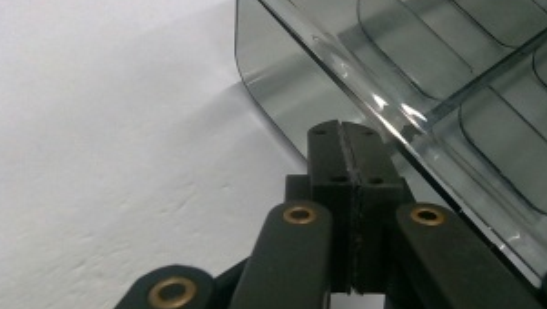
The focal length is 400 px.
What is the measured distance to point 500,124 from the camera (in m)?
0.163

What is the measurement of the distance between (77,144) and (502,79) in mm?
177

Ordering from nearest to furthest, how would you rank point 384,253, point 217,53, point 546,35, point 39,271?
point 384,253
point 39,271
point 217,53
point 546,35

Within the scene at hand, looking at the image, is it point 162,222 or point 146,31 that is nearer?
point 162,222

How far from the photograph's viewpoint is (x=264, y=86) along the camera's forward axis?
149mm

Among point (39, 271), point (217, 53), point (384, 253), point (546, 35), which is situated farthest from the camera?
point (546, 35)

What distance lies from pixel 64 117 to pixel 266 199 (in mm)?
71

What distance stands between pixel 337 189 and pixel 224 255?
0.054 meters

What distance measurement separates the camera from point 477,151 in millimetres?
154

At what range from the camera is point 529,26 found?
19.5 centimetres

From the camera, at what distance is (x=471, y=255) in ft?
0.202

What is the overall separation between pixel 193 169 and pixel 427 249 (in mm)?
87

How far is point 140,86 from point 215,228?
5.9cm

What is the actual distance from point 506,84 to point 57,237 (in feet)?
0.615

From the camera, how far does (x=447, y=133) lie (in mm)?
155

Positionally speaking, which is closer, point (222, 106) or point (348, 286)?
point (348, 286)

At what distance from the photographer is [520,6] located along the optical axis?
0.202 m

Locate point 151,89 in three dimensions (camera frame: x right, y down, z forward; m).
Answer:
(-0.043, -0.023, 0.145)

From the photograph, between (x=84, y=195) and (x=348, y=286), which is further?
(x=84, y=195)

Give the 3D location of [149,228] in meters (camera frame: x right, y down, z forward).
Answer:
(-0.037, 0.022, 0.122)

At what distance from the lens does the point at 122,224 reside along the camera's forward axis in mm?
122

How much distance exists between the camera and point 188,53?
0.510ft

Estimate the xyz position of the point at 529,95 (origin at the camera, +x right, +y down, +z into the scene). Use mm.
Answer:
(120, -28, 174)
